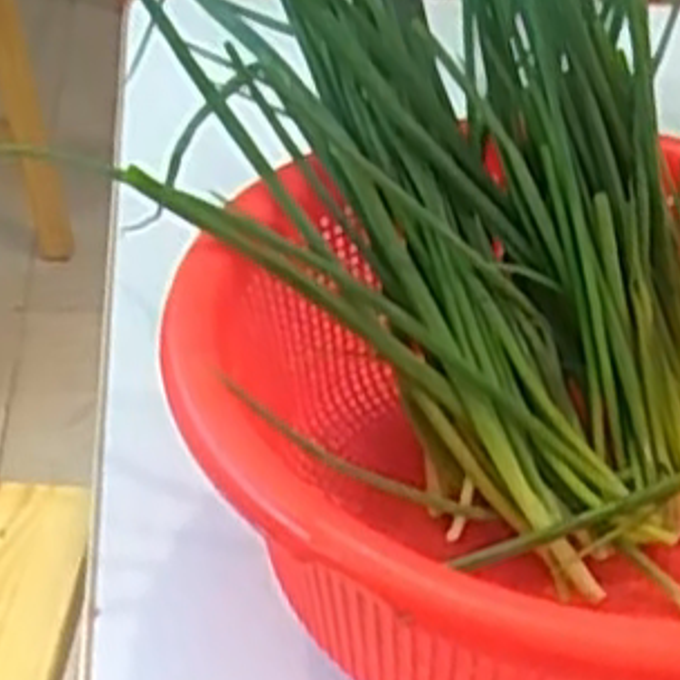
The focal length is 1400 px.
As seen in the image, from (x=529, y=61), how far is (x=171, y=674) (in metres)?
0.28

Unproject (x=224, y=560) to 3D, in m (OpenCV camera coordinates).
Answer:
(-0.041, 0.079, 0.512)

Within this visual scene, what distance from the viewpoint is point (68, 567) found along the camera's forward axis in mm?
867

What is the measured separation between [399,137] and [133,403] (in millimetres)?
153

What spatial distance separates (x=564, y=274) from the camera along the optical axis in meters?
0.53

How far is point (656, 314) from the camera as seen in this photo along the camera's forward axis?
21.10 inches

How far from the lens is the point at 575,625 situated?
0.36m

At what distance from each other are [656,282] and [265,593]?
191 millimetres

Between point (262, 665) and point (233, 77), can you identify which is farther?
point (233, 77)

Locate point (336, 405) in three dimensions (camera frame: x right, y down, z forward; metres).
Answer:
(-0.001, 0.027, 0.570)

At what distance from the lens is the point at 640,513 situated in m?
0.50

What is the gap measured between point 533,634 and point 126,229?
323 mm

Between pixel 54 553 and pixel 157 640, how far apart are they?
403 millimetres

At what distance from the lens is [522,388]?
510 mm

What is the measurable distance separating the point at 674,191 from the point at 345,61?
146 mm

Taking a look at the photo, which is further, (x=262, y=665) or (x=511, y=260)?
(x=511, y=260)

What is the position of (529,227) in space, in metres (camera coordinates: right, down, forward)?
(0.074, -0.044, 0.540)

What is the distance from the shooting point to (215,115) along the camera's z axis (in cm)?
56.0

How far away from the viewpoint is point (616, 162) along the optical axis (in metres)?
0.54

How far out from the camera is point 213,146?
580 mm
